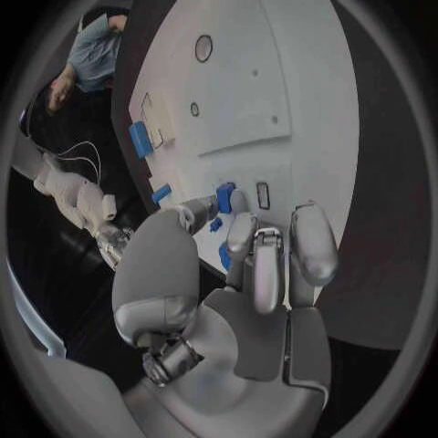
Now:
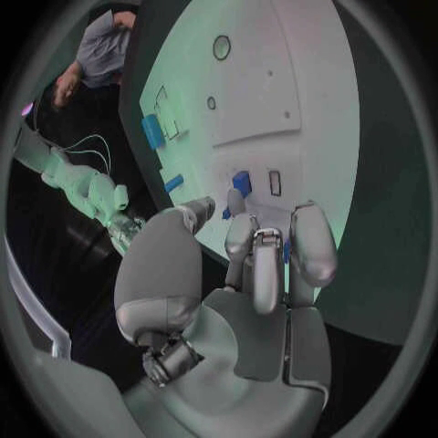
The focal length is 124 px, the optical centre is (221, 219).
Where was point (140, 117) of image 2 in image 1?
[129, 124]
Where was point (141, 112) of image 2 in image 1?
[130, 119]
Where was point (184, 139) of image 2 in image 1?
[170, 147]
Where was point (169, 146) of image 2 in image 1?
[155, 155]
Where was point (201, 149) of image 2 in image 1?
[186, 158]
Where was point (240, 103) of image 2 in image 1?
[224, 108]
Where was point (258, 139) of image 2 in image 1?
[244, 147]
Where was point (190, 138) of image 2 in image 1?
[175, 146]
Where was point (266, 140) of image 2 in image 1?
[253, 148]
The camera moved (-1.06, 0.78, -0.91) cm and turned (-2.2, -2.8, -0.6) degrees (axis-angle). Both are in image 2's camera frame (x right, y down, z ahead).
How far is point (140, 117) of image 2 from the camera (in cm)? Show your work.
In image 1: (129, 124)
Lens distortion: too large to triangulate
Estimated depth ≈ 25.1 cm
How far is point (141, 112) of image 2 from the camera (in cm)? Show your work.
In image 1: (130, 119)
Lens distortion: too large to triangulate
Estimated depth ≈ 23.8 cm
